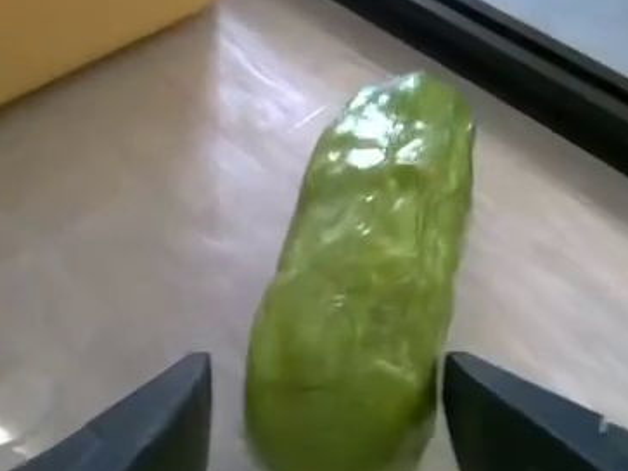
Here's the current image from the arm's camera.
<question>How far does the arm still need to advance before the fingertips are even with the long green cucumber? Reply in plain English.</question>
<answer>0.014 m in the pointing direction.</answer>
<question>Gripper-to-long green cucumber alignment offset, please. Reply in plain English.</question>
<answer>Shift it 0.006 m to the right and 0.020 m up.</answer>
